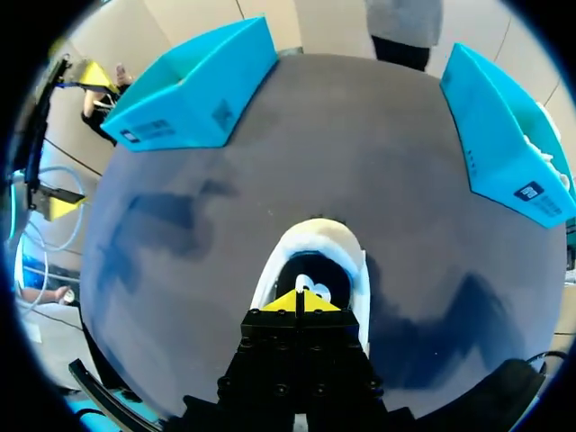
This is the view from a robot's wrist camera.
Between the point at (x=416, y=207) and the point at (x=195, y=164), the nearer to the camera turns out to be the point at (x=416, y=207).
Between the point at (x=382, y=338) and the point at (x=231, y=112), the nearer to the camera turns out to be the point at (x=382, y=338).
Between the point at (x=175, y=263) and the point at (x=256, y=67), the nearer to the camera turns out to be the point at (x=175, y=263).
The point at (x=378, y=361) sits 17.2 cm from the camera.
